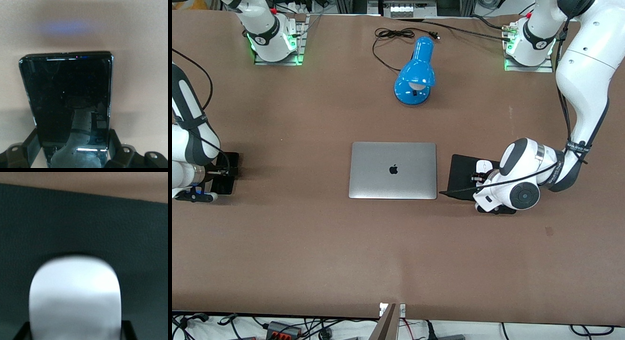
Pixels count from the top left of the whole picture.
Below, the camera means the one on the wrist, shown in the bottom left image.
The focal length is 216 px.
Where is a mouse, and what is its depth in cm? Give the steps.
Location: (76, 315)
Edges: (29, 317), (121, 317)
Apparent size = 121 - 29 = 92 px
Physical size ≈ 6.1 cm
Distance = focal length · physical size / apparent size = 216 · 6.1 / 92 = 14.3 cm
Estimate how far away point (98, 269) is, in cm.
13.9
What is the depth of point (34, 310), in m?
0.139
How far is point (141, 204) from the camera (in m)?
0.132
